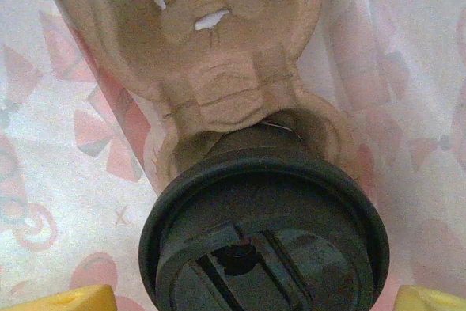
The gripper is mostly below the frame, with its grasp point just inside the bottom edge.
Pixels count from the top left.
Input: Find the gripper displacement, left-right and up-down in the camera view, that aligns it with the round black lid at column 264, row 269.
Output: Right: 3 mm / up: 7 mm.
Input: Forward gap along the gripper's pointing direction between gripper tips and the round black lid at column 264, row 269?
Output: Around 6 mm.
